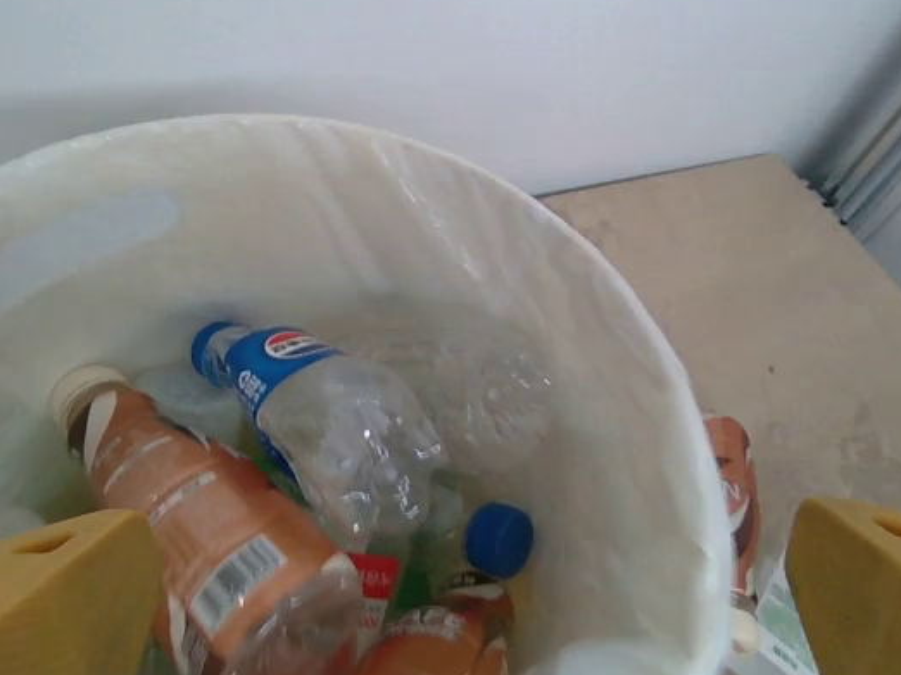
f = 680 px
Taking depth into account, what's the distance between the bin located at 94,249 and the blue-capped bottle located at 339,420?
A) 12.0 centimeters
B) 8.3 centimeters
A)

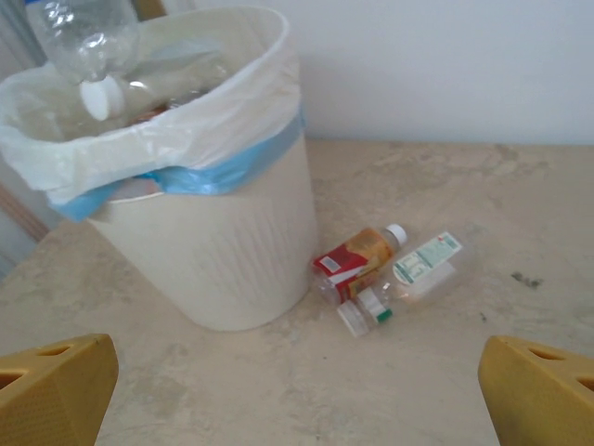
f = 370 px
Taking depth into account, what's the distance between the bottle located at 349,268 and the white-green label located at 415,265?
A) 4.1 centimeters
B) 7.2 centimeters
B)

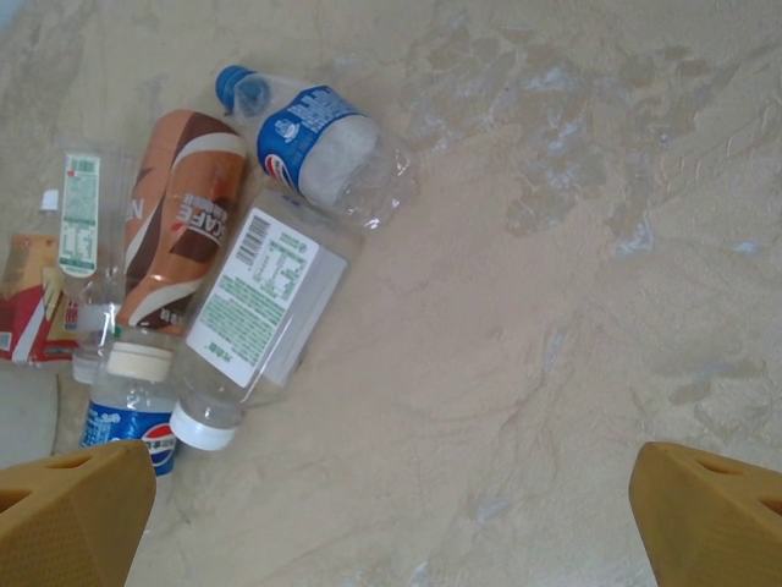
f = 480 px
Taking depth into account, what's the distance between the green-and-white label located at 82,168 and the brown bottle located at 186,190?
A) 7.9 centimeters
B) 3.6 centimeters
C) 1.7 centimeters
A)

